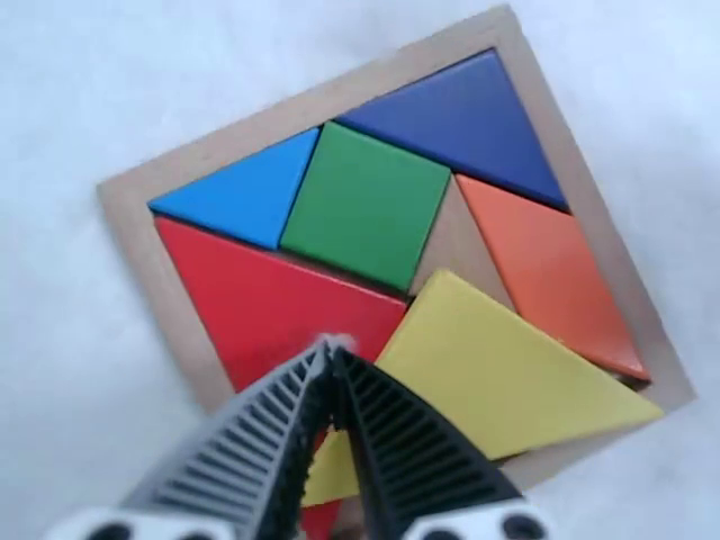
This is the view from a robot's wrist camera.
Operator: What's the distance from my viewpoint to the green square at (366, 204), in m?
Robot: About 0.131 m
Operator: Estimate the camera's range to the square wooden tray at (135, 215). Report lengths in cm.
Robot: About 13.0 cm
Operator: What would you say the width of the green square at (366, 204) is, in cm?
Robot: About 3.5 cm
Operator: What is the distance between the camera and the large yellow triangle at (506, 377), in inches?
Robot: About 4.9 in
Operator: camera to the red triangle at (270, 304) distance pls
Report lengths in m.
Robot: About 0.129 m
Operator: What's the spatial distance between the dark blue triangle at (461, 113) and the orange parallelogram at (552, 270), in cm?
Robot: About 4.8 cm
